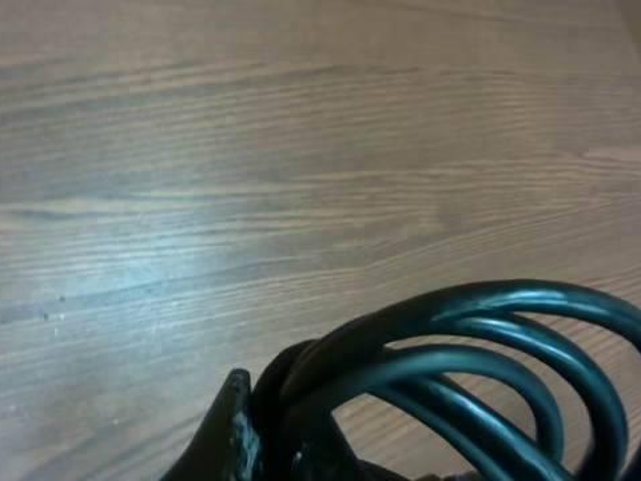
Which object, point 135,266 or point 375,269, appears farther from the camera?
point 375,269

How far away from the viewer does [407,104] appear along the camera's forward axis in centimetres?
49.0

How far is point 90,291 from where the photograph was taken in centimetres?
29.4

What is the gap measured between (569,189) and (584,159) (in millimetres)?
65

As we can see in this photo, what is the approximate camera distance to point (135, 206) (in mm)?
324

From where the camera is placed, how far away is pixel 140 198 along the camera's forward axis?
1.075 feet

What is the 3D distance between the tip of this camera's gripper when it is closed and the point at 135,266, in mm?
254

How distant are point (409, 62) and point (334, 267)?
27.3 cm

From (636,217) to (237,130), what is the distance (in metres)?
0.573

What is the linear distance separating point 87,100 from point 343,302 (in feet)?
0.886

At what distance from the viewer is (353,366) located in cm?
7.6

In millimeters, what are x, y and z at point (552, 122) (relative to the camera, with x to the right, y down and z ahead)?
(307, -158, 606)

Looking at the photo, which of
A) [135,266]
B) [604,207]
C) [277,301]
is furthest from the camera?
[604,207]

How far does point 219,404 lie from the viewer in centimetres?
7.5

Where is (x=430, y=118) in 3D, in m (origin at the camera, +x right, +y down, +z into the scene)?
(0.122, -0.138, 0.501)

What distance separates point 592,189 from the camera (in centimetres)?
60.7

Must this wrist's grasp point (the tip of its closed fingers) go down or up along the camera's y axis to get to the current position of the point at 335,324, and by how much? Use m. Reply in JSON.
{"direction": "down", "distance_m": 0.038}

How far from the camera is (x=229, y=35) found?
0.405 m

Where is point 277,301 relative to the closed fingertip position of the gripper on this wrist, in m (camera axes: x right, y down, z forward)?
(-0.027, 0.017, 0.264)

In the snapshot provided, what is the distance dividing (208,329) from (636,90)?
0.778m

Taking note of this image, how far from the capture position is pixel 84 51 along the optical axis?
33.6 cm

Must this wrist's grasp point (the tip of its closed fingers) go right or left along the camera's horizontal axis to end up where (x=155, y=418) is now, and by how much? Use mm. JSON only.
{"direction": "left", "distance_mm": 106}

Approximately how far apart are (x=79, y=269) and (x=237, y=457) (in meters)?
0.282

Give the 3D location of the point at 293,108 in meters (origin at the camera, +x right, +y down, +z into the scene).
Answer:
(-0.027, -0.127, 0.417)

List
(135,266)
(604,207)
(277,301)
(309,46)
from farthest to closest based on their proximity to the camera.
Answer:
(604,207), (309,46), (277,301), (135,266)

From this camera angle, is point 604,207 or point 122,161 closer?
point 122,161

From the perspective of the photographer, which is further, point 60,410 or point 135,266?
point 135,266
